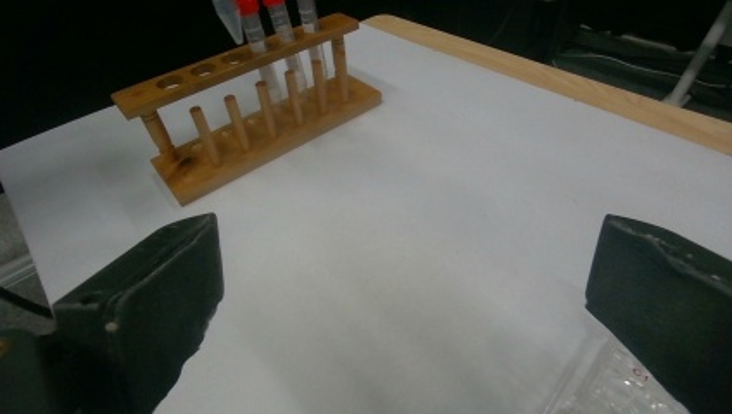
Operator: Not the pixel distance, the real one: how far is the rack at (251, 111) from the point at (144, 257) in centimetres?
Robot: 40
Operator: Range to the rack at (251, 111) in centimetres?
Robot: 43
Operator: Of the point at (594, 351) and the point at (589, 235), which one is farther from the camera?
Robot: point at (589, 235)
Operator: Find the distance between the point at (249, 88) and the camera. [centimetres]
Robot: 47
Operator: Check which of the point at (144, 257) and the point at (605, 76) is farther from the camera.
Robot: point at (605, 76)
